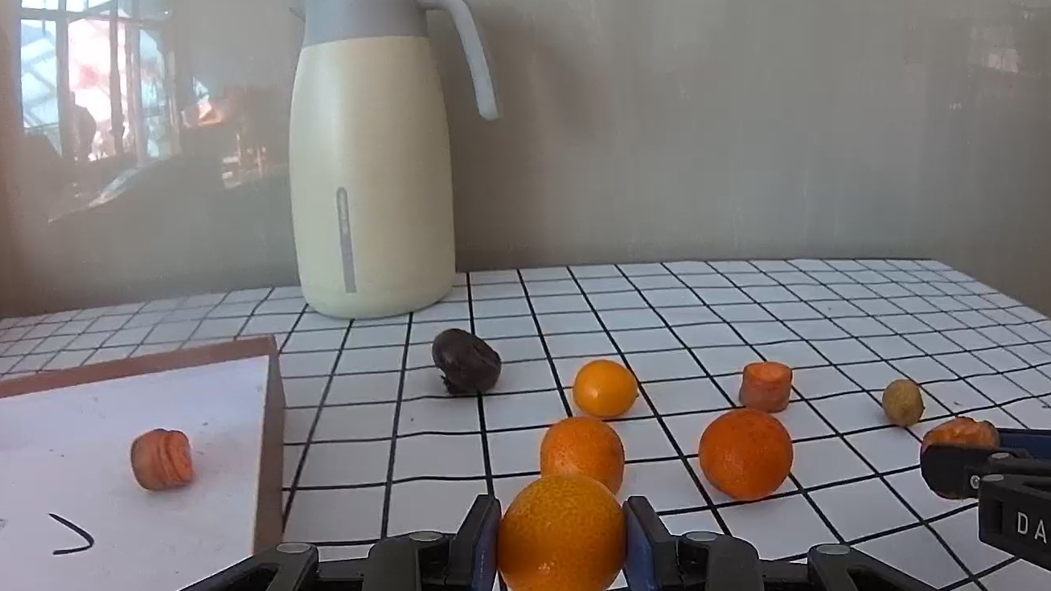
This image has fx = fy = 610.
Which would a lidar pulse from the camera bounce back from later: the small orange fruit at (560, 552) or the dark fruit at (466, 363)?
the dark fruit
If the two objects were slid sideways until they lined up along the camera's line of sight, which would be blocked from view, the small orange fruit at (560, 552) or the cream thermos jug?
the cream thermos jug
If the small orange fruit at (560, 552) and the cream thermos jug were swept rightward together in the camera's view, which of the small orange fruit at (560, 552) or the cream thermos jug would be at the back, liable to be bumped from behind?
the cream thermos jug
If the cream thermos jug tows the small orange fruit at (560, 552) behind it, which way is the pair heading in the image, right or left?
left
